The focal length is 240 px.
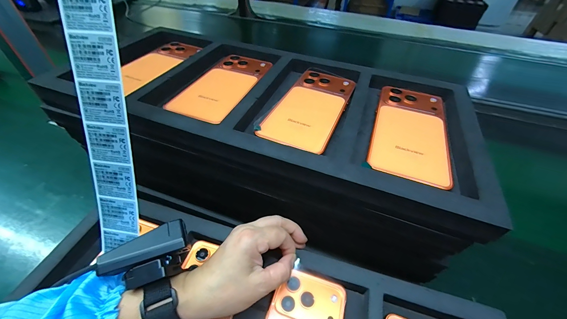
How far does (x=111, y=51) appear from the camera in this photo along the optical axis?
0.637ft

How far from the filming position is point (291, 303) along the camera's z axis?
0.254 meters

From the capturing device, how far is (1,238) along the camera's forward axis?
1.225 feet

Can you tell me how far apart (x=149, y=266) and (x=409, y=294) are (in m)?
0.256

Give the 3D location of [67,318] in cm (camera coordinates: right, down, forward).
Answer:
(-15.5, 11.4, 17.3)

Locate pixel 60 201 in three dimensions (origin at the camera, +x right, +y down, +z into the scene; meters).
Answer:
(-0.392, 0.073, 0.423)

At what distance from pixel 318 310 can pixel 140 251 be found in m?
0.183

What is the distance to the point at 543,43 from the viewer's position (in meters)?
1.142

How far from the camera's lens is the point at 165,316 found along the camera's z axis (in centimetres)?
19.5

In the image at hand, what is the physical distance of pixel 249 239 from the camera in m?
0.222

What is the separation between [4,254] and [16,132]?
0.337 meters

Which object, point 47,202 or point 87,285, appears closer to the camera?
point 87,285

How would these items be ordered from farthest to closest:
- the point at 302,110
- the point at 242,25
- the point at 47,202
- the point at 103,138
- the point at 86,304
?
1. the point at 242,25
2. the point at 47,202
3. the point at 302,110
4. the point at 103,138
5. the point at 86,304

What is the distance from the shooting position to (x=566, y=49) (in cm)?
109.9

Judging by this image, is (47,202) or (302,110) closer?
(302,110)

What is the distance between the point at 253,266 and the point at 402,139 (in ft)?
0.645

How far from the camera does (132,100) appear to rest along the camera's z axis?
260mm

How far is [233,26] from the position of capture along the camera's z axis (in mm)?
1170

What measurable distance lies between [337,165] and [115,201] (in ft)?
0.722

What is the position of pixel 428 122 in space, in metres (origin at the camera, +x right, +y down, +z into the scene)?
(0.165, -0.042, 0.274)

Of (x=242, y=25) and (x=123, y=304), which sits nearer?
(x=123, y=304)

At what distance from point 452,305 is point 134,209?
0.337m

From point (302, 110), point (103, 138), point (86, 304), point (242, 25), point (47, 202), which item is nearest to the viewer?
point (86, 304)
